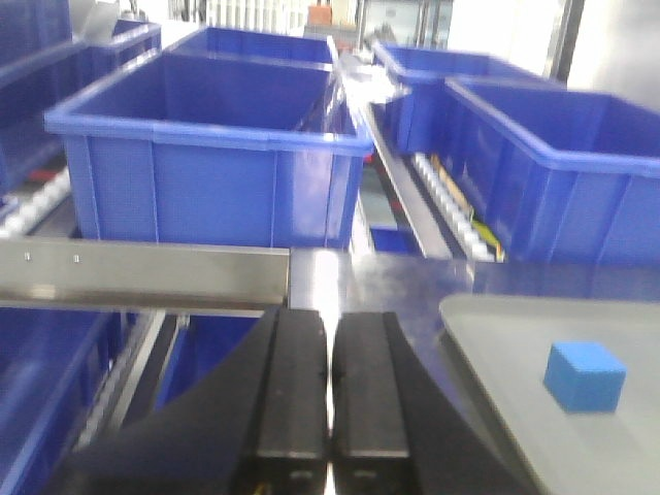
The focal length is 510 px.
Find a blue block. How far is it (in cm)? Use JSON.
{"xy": [585, 376], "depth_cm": 33.5}
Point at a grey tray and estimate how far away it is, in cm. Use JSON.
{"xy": [601, 453], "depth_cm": 31.3}
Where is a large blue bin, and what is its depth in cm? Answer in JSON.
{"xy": [414, 121], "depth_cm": 103.1}
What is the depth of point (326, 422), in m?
0.084
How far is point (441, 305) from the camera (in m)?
0.448
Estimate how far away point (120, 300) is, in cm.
61.9
